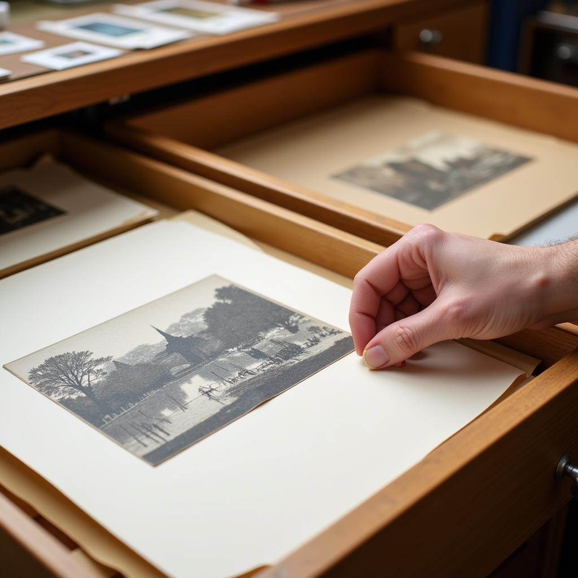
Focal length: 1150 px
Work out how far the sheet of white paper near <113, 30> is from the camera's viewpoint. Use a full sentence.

Along the camera's viewing axis, the sheet of white paper near <113, 30> is 1350 millimetres out.

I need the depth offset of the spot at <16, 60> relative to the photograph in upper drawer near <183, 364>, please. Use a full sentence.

The spot at <16, 60> sits deeper in the scene than the photograph in upper drawer near <183, 364>, by 283 millimetres.

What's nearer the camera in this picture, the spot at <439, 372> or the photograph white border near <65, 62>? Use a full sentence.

Between the spot at <439, 372> and the photograph white border near <65, 62>, the lens is nearest to the spot at <439, 372>.

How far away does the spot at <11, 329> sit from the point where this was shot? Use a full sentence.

The range from the camera to the spot at <11, 329> is 986 millimetres.

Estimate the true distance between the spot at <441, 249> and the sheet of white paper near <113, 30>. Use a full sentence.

The straight-line distance between the spot at <441, 249> and the sheet of white paper near <113, 30> is 600 millimetres.

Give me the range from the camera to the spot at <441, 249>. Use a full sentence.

Seen from the camera, the spot at <441, 249> lies at a depth of 926 millimetres.

